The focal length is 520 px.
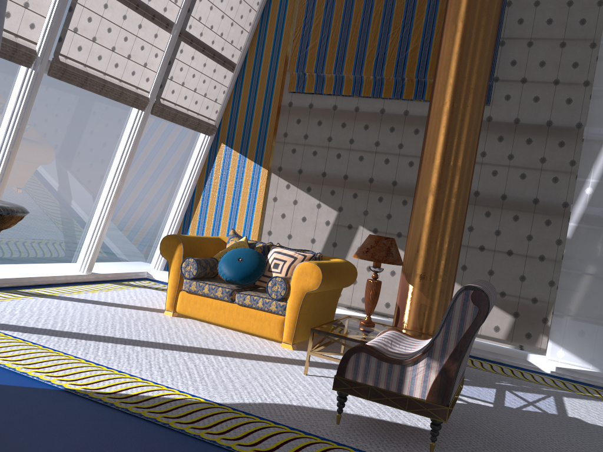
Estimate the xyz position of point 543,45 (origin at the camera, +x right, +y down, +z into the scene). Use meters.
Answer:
(2.67, -2.16, 6.03)

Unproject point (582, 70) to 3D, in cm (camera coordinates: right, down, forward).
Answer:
(304, -181, 587)

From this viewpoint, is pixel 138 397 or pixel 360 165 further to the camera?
pixel 360 165

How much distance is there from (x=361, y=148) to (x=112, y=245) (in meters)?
26.4

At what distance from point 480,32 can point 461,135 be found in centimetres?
91

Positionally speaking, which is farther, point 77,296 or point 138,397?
point 77,296

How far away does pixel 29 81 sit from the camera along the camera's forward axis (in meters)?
4.83

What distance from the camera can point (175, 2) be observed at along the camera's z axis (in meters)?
5.97

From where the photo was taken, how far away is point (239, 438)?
2.74 m

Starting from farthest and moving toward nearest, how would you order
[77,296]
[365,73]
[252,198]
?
[252,198]
[365,73]
[77,296]

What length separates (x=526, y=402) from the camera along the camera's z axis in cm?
425

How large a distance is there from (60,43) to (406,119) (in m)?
3.95

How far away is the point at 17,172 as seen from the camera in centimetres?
2538

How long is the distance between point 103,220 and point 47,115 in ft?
75.3

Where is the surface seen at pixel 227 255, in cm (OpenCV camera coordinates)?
(-85, 24, 519)

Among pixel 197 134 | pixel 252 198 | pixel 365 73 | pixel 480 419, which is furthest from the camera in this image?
pixel 197 134

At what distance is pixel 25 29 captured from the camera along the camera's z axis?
460 cm

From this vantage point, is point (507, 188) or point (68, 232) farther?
point (68, 232)

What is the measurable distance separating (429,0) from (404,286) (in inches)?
148

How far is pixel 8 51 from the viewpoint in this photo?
4522 millimetres

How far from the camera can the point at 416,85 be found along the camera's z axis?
21.3 feet

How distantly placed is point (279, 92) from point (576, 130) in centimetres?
378

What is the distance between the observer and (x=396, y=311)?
484 cm
